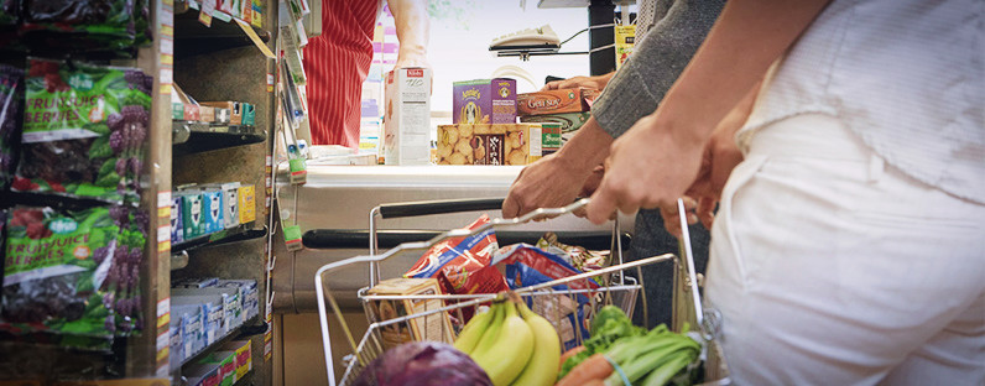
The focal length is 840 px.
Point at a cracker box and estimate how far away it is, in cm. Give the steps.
Position in the image: (490, 144)
Edge pixels: (438, 145), (542, 142)
Size in the image = sqrt((542 - 438)^2 + (145 - 142)^2) = 104 px
Physical size: about 22.3 cm
Depth = focal length * physical size / size in the image = 840 * 22.3 / 104 = 180.1 cm
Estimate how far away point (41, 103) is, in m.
0.96
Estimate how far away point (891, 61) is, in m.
0.67
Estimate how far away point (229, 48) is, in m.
1.48
